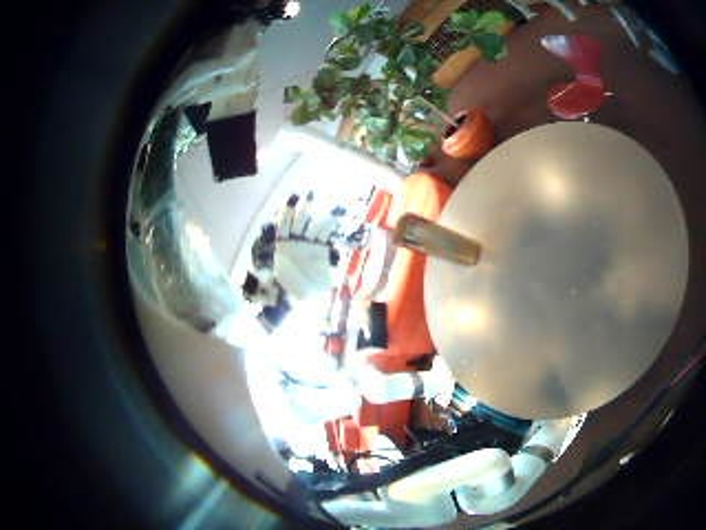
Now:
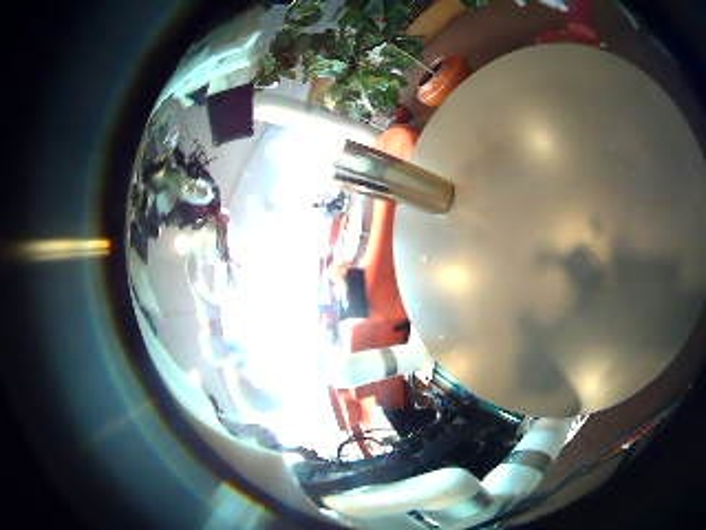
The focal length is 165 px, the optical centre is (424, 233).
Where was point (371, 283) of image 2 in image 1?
[392, 317]
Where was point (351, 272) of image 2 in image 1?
[374, 306]
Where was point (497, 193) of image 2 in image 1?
[514, 255]
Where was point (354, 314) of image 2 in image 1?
[375, 344]
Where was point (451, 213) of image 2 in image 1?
[477, 266]
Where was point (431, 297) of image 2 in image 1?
[457, 331]
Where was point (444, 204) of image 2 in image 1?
[472, 259]
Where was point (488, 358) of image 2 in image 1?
[504, 377]
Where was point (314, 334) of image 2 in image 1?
[317, 360]
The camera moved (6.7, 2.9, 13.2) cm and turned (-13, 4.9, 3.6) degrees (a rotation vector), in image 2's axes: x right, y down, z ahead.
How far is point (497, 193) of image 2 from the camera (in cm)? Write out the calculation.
In image 1: (514, 255)
Lens distortion: too large to triangulate
Depth: about 31.5 cm
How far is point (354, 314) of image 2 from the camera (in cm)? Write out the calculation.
In image 1: (375, 344)
Lens distortion: too large to triangulate
Depth: about 96.7 cm
